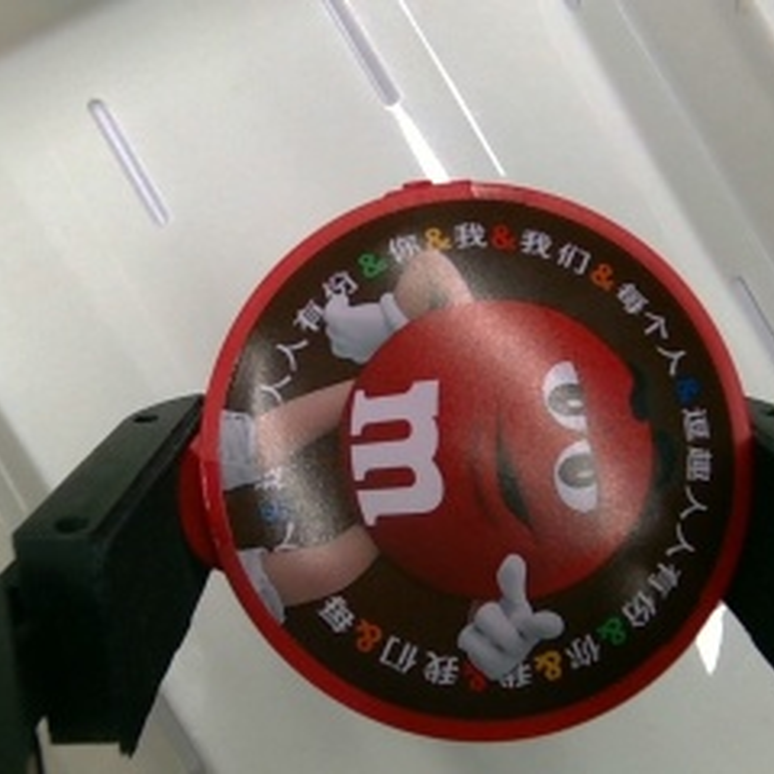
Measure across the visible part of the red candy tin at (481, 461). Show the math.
Actual span ≈ 6.3 cm
Edges: (201, 461), (749, 461)
Span in the image = 749 - 201 = 548 px
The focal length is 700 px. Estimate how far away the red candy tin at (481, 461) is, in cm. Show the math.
Depth = focal length * actual span / span in the image = 700 * 6.3 / 548 = 8.0 cm
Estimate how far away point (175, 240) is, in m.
0.172
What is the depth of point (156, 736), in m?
0.162
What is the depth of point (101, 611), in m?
0.065
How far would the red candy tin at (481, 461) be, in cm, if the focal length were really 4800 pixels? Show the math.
Depth = focal length * actual span / span in the image = 4800 * 6.3 / 548 = 55.2 cm
